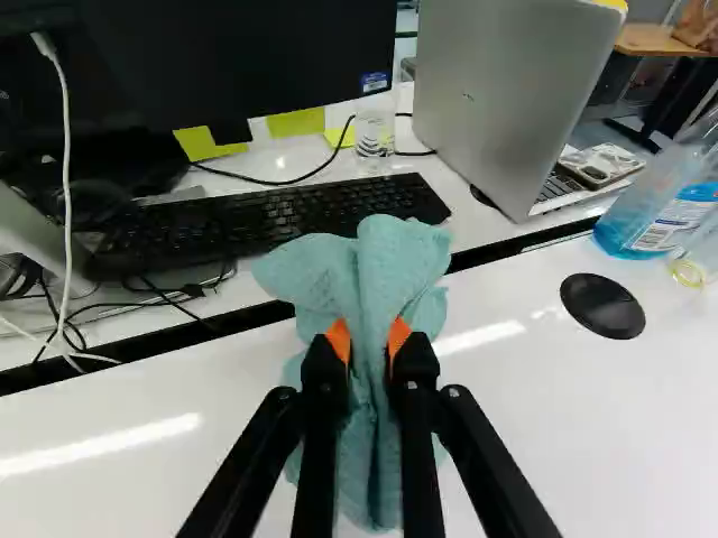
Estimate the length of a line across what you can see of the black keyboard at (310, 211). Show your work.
True size ≈ 43.0 cm
Endpoints: (99, 247), (433, 191)
Apparent size = √((433 - 99)² + (247 - 191)²) = 339 px
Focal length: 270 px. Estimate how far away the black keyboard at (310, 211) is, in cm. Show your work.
Distance from the camera = focal length · true size / apparent size = 270 · 43.0 / 339 = 34.2 cm
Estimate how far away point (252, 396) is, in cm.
25.1
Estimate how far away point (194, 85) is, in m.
0.246
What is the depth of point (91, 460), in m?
0.215
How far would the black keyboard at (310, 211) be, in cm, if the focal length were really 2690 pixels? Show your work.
Distance from the camera = focal length · true size / apparent size = 2690 · 43.0 / 339 = 341.2 cm
